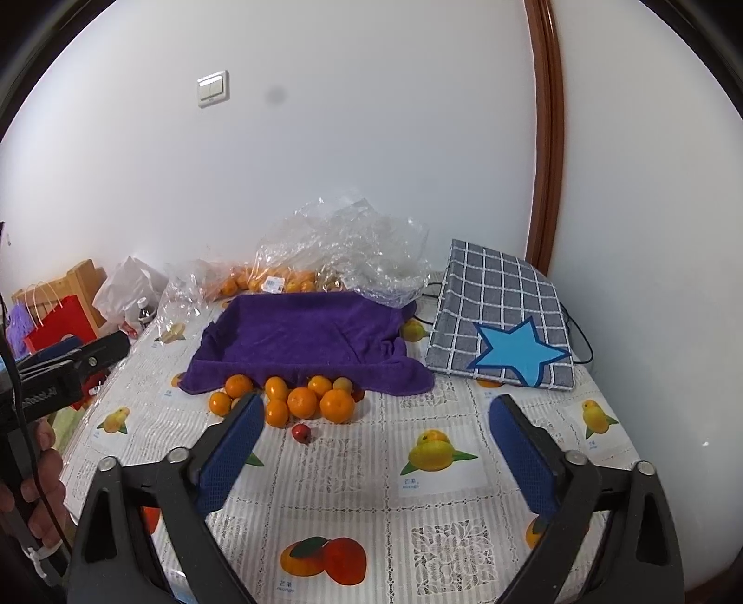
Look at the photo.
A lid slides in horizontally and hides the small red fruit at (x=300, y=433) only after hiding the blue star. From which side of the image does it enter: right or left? Right.
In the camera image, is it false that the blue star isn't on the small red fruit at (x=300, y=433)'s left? No.
